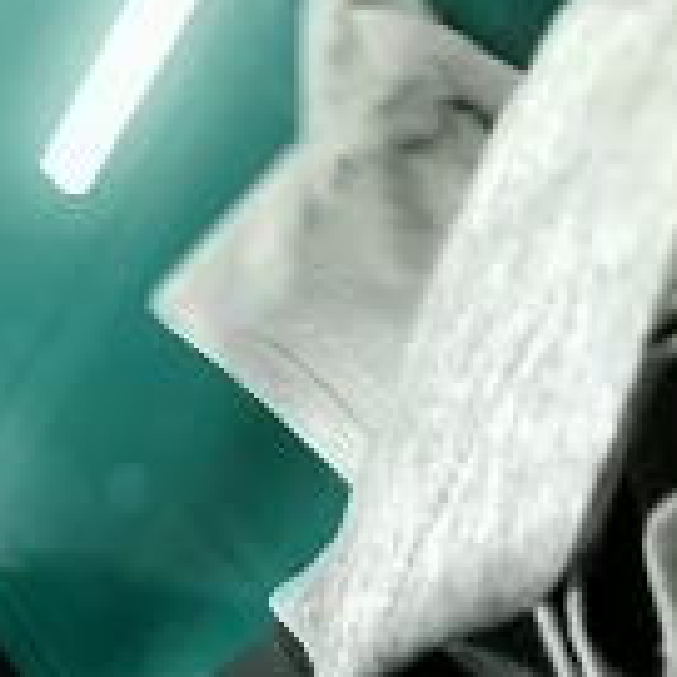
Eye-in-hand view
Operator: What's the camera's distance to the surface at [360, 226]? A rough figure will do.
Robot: ~40 cm
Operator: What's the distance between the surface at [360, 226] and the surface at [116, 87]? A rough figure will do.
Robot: ~18 cm
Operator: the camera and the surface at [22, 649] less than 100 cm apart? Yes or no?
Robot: Yes
